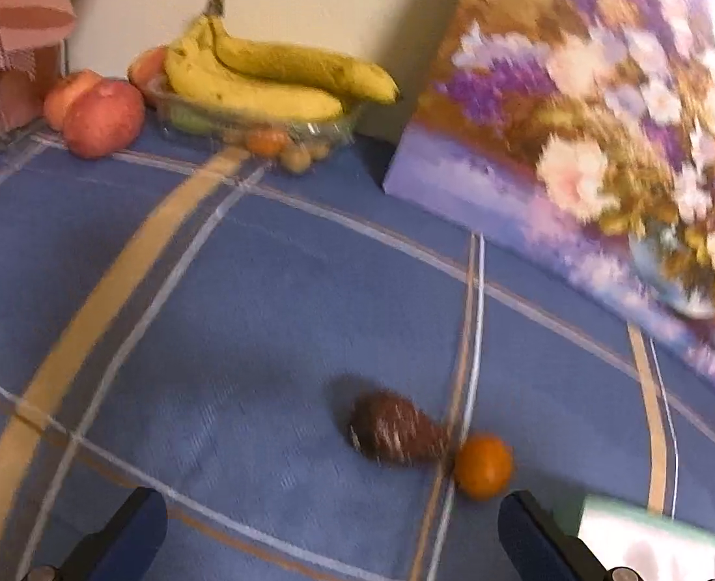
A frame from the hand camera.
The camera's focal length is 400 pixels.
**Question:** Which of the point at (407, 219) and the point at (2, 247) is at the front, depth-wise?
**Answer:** The point at (2, 247)

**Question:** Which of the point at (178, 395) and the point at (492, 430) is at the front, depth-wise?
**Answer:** The point at (178, 395)

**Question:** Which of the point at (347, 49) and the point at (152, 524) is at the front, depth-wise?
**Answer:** The point at (152, 524)

